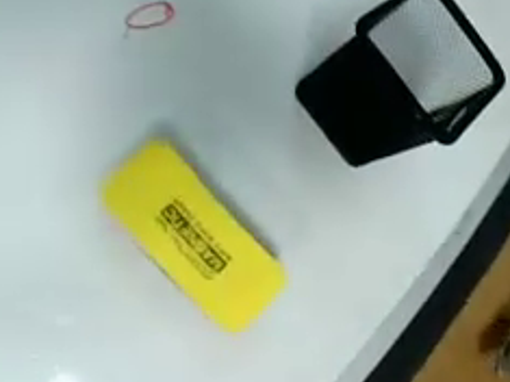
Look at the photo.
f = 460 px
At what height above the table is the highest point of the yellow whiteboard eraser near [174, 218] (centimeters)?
2.6
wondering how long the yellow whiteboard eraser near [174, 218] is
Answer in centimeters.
11.1
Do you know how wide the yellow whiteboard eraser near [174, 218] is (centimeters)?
4.7
